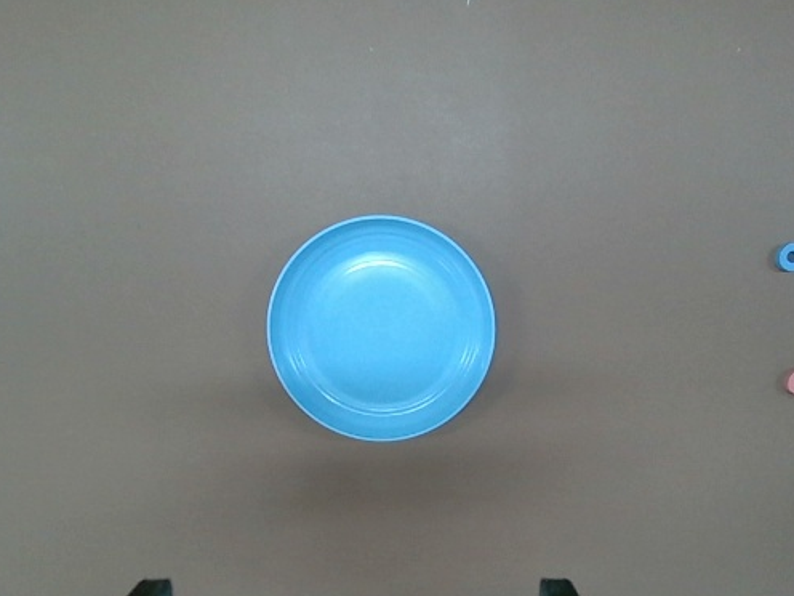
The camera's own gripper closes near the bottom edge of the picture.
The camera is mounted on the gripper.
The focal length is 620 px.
[request] Teleop check — nudging the hand 80 cm forward, would it still be short of the blue plate at 380,329? (yes/no)
[reply] No
[request] Report the blue plate at 380,329's offset above or below the gripper's aim line in the gripper's frame.
[reply] 5.3 cm up
